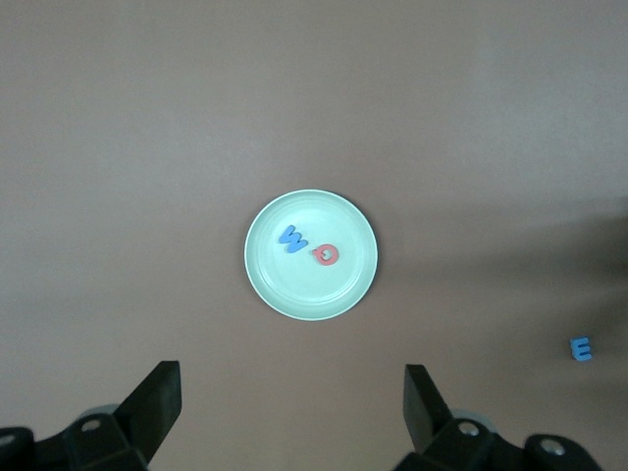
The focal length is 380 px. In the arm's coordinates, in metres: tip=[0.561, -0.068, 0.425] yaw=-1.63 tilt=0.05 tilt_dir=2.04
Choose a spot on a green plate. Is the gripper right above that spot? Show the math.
Green plate: at (308, 284)
Going straight down, the gripper lands at: (323, 248)
Error right in the image ≈ -0.026 m
Error up in the image ≈ -0.058 m
Image right, in the arm's axes = (cos(yaw), sin(yaw)) = (cos(-1.63), sin(-1.63)) = (-0.059, -0.998)
Image up, in the arm's axes = (-sin(yaw), cos(yaw)) = (0.998, -0.059)
Move = error right × image right + error up × image up = -0.026 × (-0.059, -0.998) + (-0.058) × (0.998, -0.059) = (-0.056, 0.029) m
New position = tip + move = (0.561, -0.068) + (-0.056, 0.029) = (0.505, -0.039) m
Distance to move = √((-0.056)² + 0.029²) = 0.063 m
Lined up (within 0.02 m)? 0.063 ≥ 0.02, so no
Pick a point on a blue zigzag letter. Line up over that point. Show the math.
Blue zigzag letter: at (290, 237)
Going straight down, the gripper lands at: (323, 248)
Error right in the image ≈ -0.050 m
Error up in the image ≈ 0.016 m
Image right, in the arm's axes = (cos(yaw), sin(yaw)) = (cos(-1.63), sin(-1.63)) = (-0.059, -0.998)
Image up, in the arm's axes = (-sin(yaw), cos(yaw)) = (0.998, -0.059)
Move = error right × image right + error up × image up = -0.050 × (-0.059, -0.998) + 0.016 × (0.998, -0.059) = (0.019, 0.049) m
New position = tip + move = (0.561, -0.068) + (0.019, 0.049) = (0.580, -0.019) m
Distance to move = √(0.019² + 0.049²) = 0.053 m
Lined up to begin with (within 0.02 m)? 0.053 ≥ 0.02, so no
